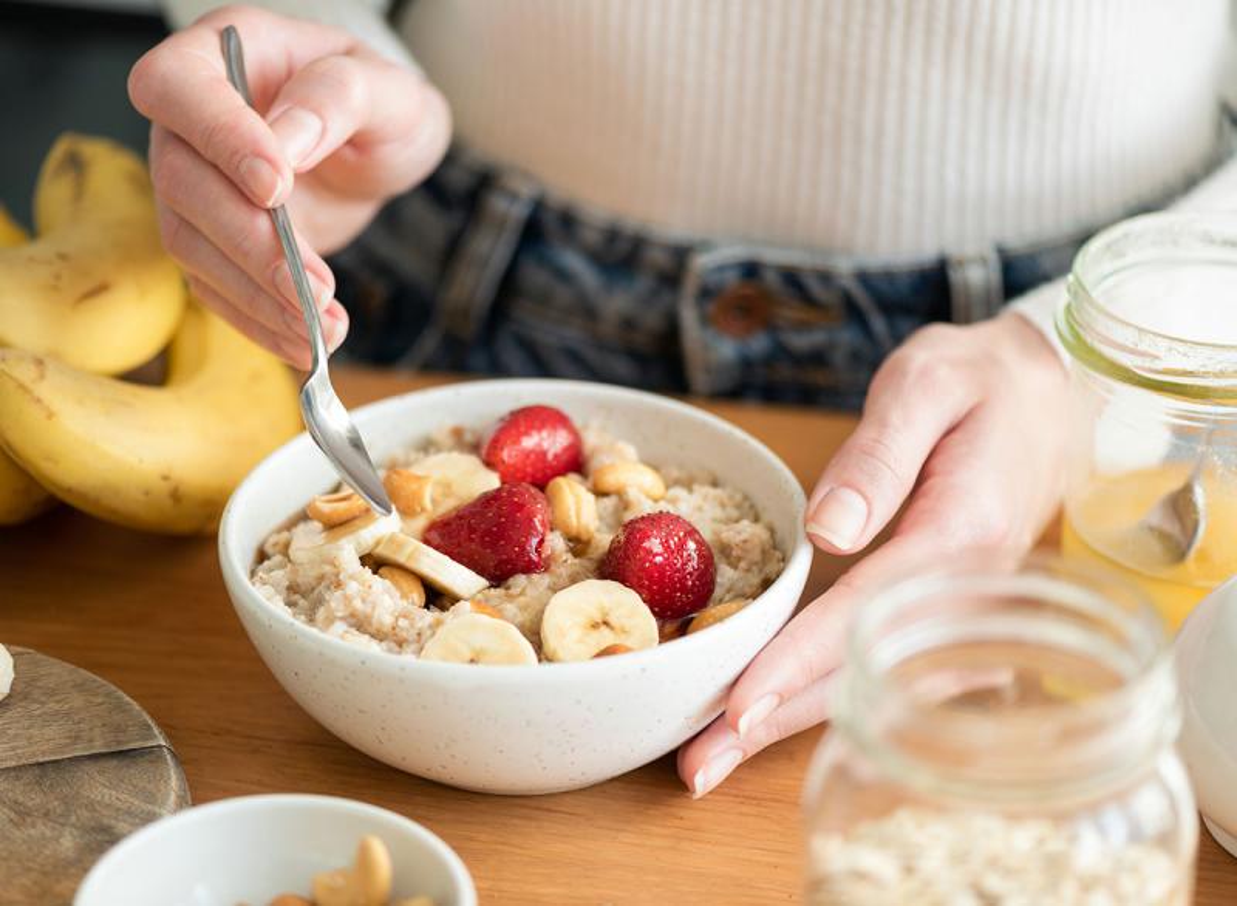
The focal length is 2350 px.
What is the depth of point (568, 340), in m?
0.815
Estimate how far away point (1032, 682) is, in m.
0.489
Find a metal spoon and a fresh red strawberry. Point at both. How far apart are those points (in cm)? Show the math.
Metal spoon: at (317, 382), depth ≈ 61.4 cm
Fresh red strawberry: at (497, 532), depth ≈ 58.6 cm
Difference across the image ≈ 6.2 cm
Depth difference = 61.4 − 58.6 = 2.8 cm
Total distance = √(difference across the image² + depth difference²) = √(6.2² + 2.8²) = 6.8 cm
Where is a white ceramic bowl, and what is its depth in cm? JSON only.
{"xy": [540, 696], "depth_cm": 53.7}
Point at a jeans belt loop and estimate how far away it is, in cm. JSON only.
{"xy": [484, 254], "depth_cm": 80.4}
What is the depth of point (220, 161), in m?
0.620
